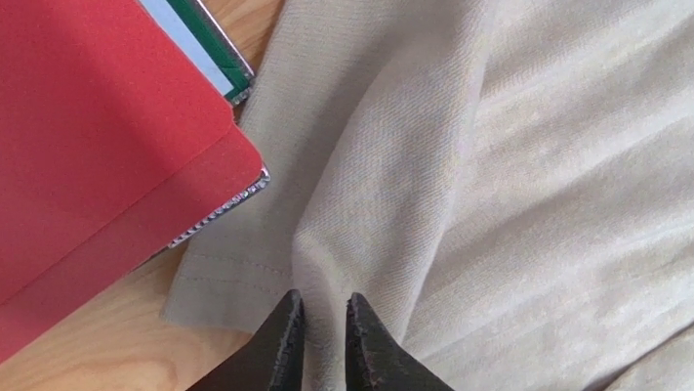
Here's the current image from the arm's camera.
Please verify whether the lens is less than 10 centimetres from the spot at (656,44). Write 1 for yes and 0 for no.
0

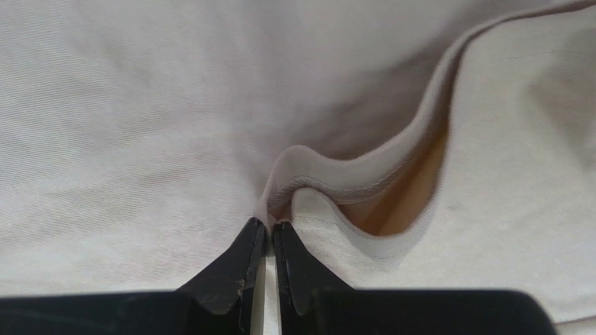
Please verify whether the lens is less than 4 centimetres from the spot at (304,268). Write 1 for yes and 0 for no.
0

